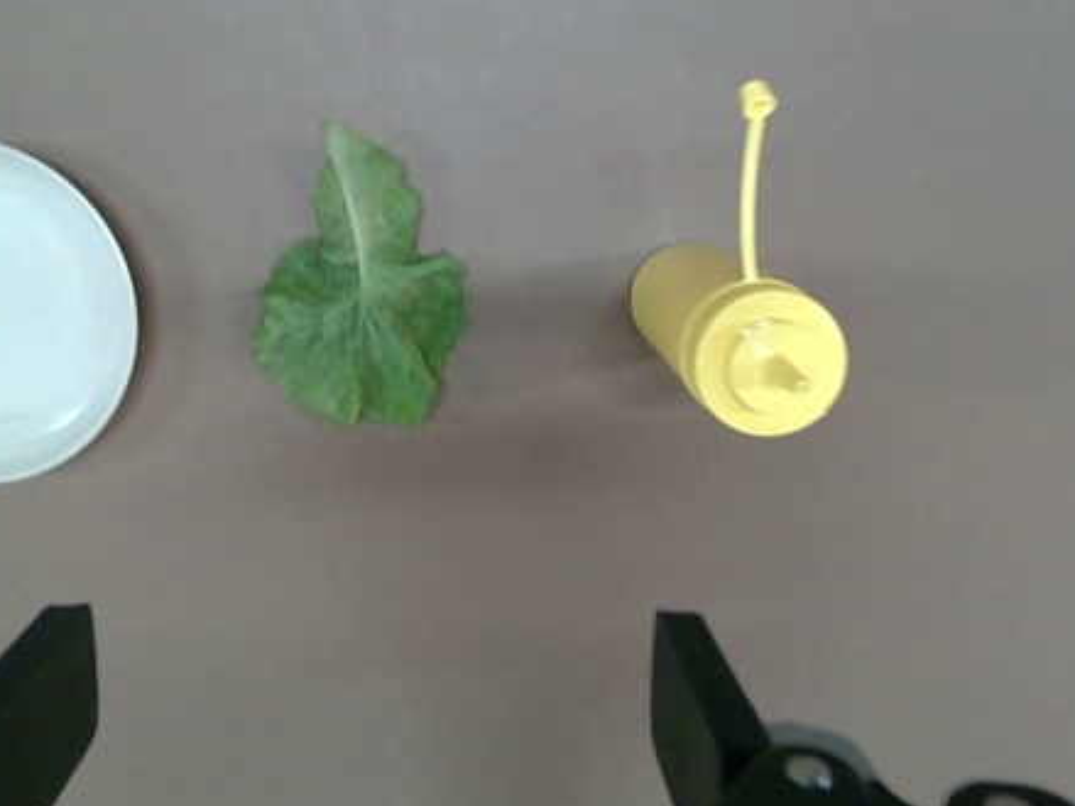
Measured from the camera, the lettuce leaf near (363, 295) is 0.528 m away.
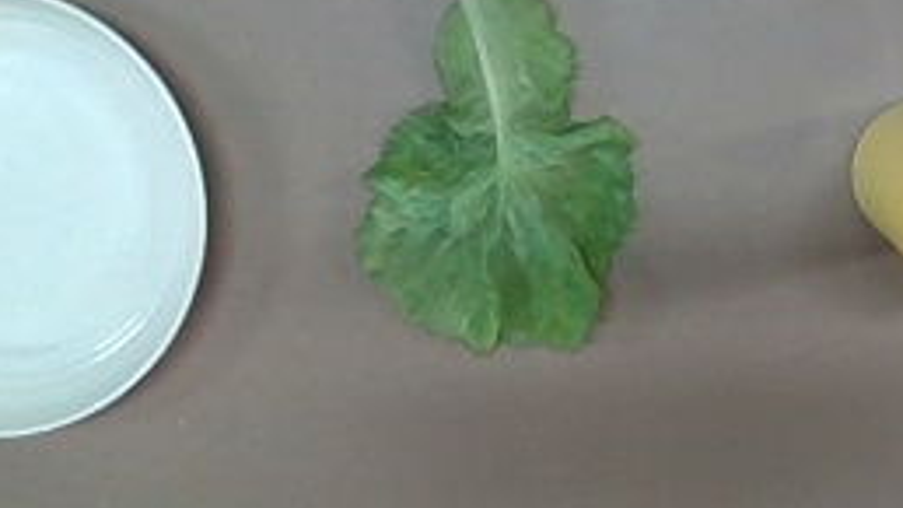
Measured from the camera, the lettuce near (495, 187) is 0.580 m away.
